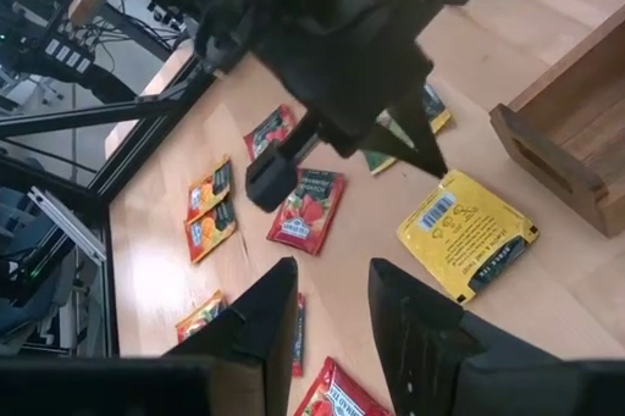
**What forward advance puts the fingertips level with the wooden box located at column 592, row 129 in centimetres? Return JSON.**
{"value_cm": 13.8}

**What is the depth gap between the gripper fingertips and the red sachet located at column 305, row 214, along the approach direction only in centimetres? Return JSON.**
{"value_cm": 24.0}

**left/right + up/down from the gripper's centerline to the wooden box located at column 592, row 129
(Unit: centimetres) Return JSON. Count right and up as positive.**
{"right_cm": 16.2, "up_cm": 2.1}

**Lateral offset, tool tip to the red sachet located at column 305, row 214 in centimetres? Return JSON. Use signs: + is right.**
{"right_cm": -0.5}

